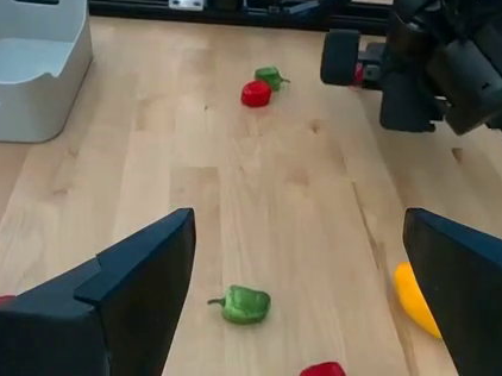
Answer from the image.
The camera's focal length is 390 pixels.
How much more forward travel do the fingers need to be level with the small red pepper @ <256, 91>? 37.0cm
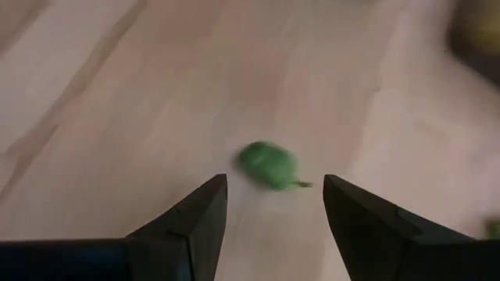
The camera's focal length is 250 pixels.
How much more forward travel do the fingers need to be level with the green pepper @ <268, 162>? 4.2cm
